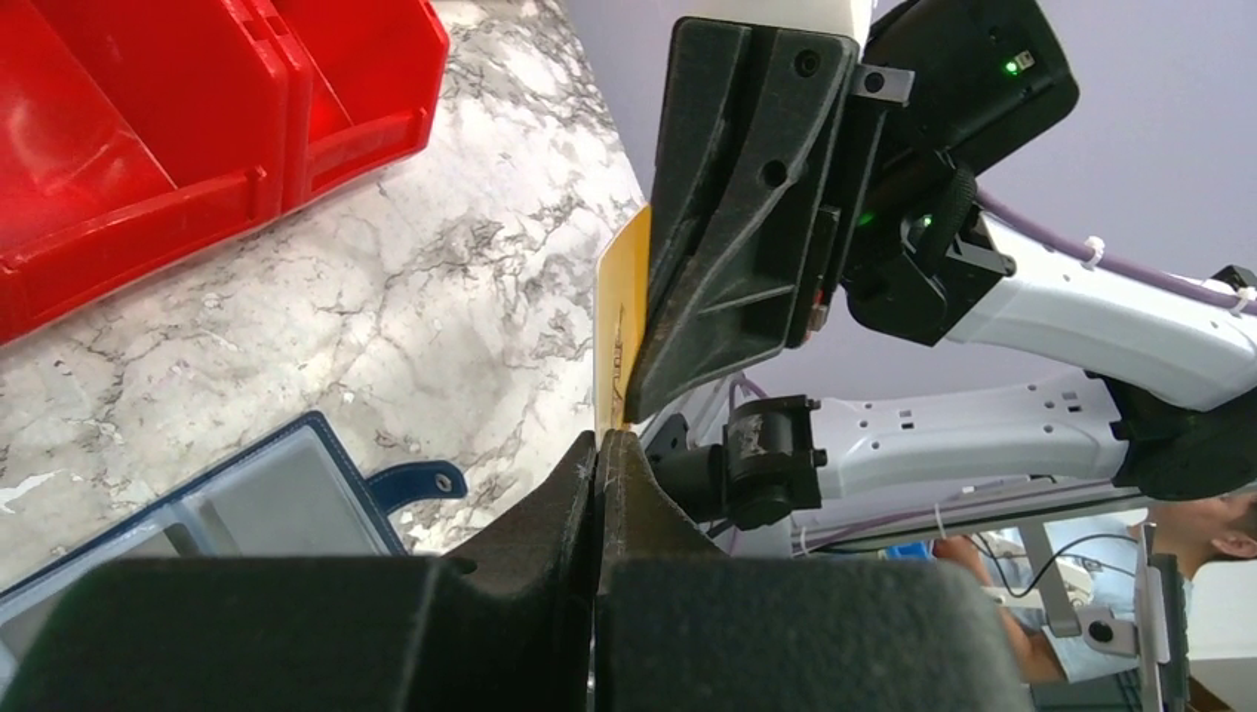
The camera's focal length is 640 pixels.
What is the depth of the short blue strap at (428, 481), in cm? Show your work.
Actual size ≈ 4.6 cm
Edges: (371, 494), (461, 474)
Size in the image = √((461 − 371)² + (494 − 474)²) = 92 px
Depth = focal length × actual size / size in the image = 640 × 4.6 / 92 = 32.0 cm
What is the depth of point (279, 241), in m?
0.30
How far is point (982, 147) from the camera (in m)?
0.27
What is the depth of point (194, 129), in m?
0.25
